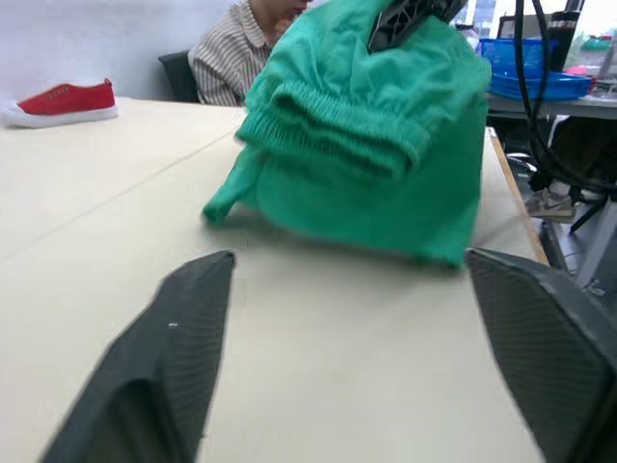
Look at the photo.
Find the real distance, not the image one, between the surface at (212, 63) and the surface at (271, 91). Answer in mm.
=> 814mm.
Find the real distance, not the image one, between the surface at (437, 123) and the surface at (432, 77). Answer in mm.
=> 34mm.
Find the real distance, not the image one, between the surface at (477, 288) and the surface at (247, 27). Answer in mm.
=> 1056mm.
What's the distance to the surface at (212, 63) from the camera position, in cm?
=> 96.3cm.
